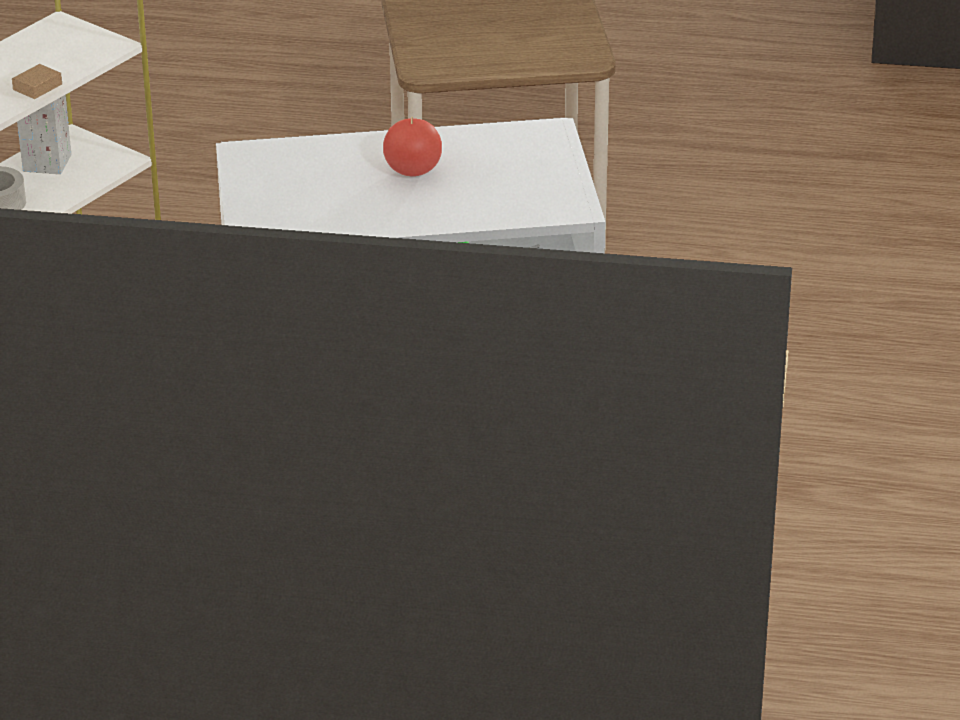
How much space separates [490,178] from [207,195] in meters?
2.287

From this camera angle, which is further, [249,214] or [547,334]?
[249,214]

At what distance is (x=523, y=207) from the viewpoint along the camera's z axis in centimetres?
388.3

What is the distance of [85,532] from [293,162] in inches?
23.52

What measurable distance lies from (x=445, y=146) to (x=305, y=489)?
1.889 feet

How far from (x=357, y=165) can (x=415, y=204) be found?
0.439 ft

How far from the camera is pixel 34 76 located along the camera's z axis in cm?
502.2

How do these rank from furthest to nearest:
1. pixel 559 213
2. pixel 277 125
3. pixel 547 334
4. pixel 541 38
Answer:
pixel 277 125 > pixel 541 38 > pixel 559 213 > pixel 547 334

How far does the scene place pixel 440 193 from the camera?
3.914 metres

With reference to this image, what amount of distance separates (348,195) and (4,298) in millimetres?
529

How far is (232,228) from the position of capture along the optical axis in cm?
354.4

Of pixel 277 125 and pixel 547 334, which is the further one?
pixel 277 125

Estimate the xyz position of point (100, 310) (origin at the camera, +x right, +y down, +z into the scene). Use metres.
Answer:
(-0.487, -0.064, 3.630)

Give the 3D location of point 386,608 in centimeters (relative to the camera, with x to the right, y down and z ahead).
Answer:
(-12.7, 33.8, 384.6)

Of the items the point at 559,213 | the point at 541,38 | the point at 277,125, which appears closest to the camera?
the point at 559,213

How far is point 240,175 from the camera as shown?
12.980 feet

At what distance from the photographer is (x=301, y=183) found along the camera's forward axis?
3.938 metres

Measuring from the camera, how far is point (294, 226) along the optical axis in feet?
12.617

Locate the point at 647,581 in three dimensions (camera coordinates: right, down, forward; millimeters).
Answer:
(222, 294, 3752)

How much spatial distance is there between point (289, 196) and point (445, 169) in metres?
0.226

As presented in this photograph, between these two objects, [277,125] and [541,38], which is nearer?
[541,38]

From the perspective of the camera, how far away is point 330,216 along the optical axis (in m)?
3.866

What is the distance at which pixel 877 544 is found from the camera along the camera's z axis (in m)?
5.143
